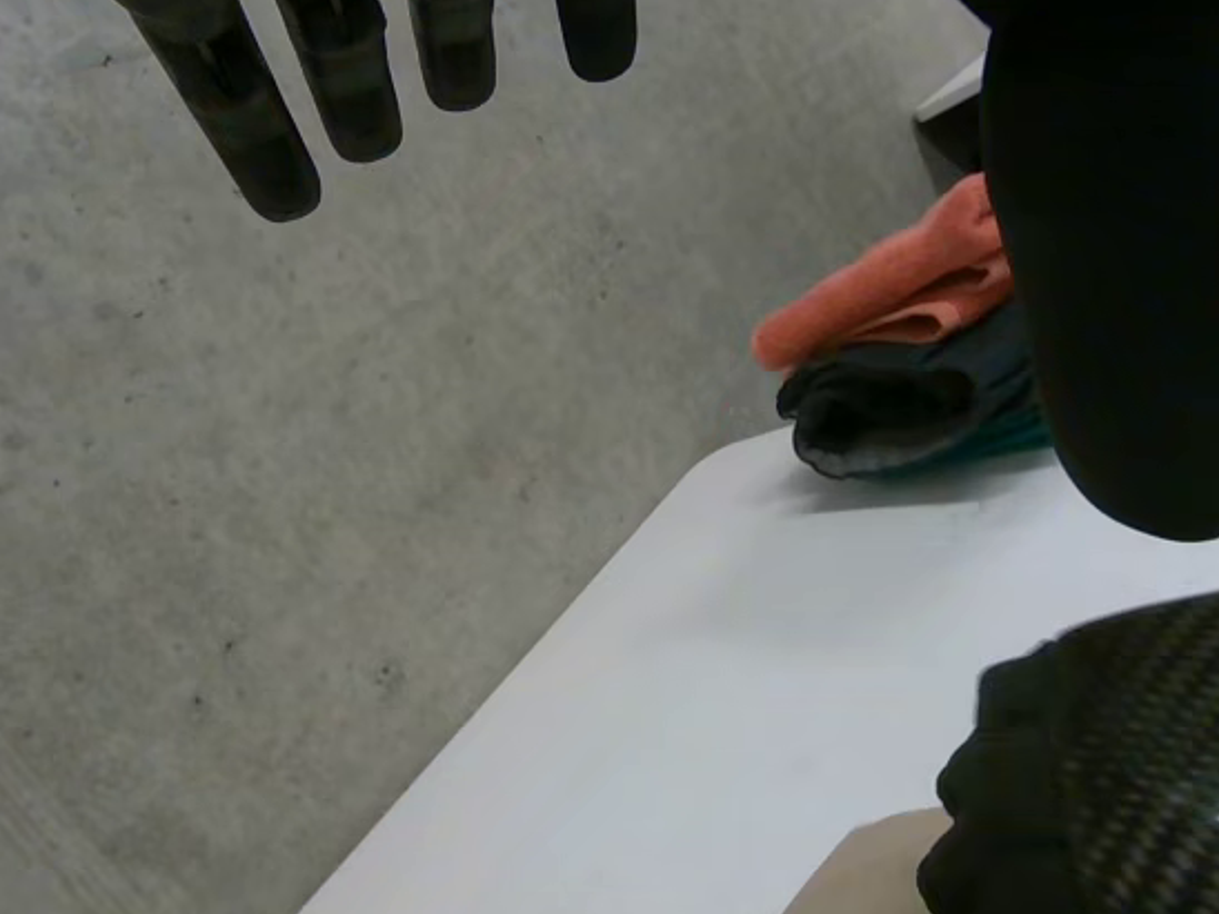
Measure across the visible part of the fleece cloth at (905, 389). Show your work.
Physical size ≈ 8.3 cm
Opposite edges: (896, 345), (921, 467)
Size in pixels = √((921 − 896)² + (467 − 345)²) = 125 px
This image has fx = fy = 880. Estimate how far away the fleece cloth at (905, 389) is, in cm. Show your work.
Depth = focal length × physical size / size in pixels = 880 × 8.3 / 125 = 58.4 cm
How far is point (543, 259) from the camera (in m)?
0.890
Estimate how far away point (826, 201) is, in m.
1.326
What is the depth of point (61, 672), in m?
0.524
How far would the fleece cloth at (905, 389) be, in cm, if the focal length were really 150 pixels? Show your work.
Depth = focal length × physical size / size in pixels = 150 × 8.3 / 125 = 10.0 cm
